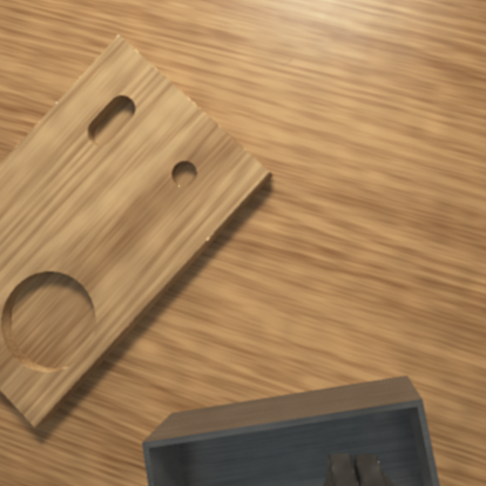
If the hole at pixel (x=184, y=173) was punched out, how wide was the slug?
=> 0.010 metres
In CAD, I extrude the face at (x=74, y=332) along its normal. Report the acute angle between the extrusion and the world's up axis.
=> 0°
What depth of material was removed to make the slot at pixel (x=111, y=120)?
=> 0.006 metres
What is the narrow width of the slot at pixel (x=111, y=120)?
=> 0.012 metres
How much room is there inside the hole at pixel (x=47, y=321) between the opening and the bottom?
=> 0.006 metres
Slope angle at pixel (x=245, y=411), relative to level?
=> 90°
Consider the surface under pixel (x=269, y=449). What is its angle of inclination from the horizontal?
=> 0°
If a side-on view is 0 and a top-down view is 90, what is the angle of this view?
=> 80°
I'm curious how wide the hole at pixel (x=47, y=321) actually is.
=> 0.040 metres
